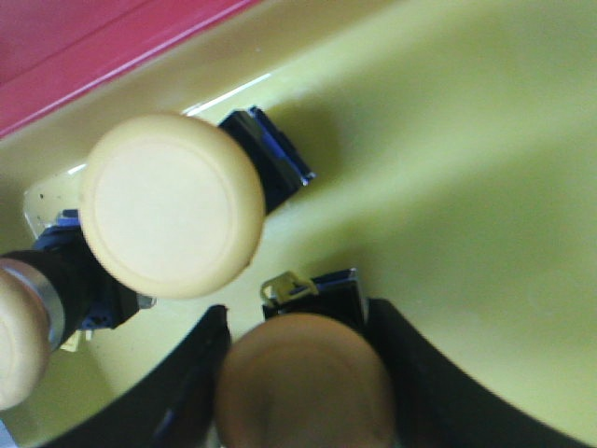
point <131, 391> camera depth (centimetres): 7.7
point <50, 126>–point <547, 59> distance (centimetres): 15.9
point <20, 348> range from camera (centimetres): 10.3
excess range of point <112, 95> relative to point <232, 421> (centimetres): 5.9
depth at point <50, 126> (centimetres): 14.7
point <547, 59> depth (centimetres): 14.7
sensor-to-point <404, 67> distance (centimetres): 15.4
